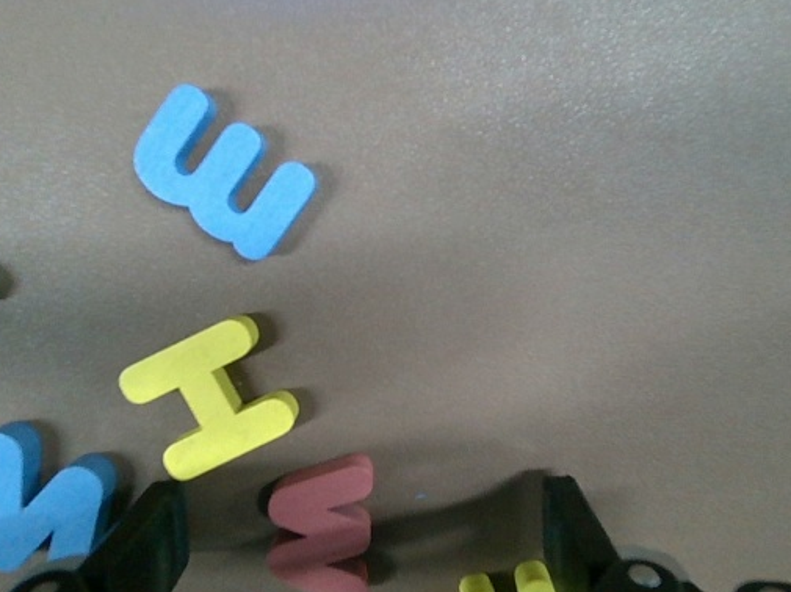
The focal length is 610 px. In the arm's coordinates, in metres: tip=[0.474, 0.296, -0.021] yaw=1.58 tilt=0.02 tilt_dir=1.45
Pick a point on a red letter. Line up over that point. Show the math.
Red letter: pixel (321, 528)
Where the gripper would land: (365, 486)
Error right in the picture: about -0.009 m
Error up in the picture: about 0.001 m
Picture right, in the arm's axes = (cos(yaw), sin(yaw)) = (cos(1.58), sin(1.58)) = (-0.009, 1.000)
Picture up, in the arm's axes = (-sin(yaw), cos(yaw)) = (-1.000, -0.009)
Move = error right * picture right + error up * picture up = -0.009 * (-0.009, 1.000) + 0.001 * (-1.000, -0.009) = (-0.001, -0.009) m
Goal = tip + move = (0.474, 0.296) + (-0.001, -0.009) = (0.473, 0.287) m
Length of the move = sqrt((-0.001)^2 + (-0.009)^2) = 0.009 m
Lined up already (within 0.02 m)? 0.009 < 0.02, so yes
